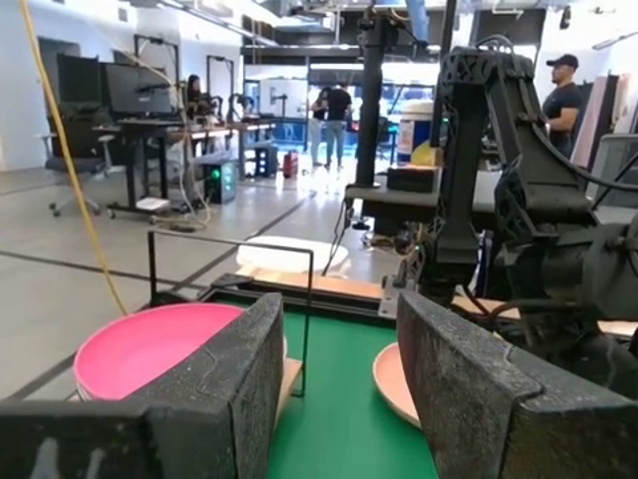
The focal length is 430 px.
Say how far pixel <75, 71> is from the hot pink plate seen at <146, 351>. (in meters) about 4.377 m
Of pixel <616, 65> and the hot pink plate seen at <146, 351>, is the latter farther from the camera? no
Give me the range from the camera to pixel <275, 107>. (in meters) about 5.402 m
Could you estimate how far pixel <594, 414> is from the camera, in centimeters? about 4.4 cm
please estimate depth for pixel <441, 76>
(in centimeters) about 61.0 cm
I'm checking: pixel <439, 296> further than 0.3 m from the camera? yes
